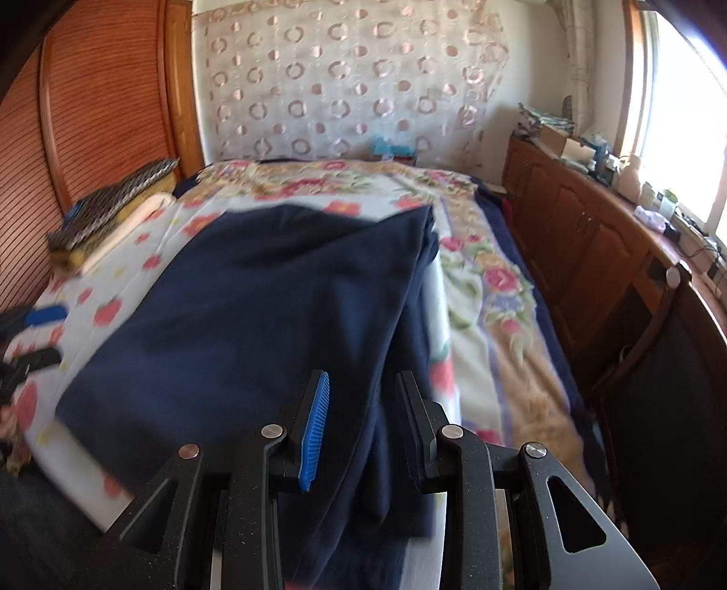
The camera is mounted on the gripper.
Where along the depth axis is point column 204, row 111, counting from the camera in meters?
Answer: 1.57 m
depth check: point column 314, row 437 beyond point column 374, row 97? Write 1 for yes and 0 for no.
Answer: 0
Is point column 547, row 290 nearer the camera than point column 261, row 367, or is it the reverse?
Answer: Point column 261, row 367
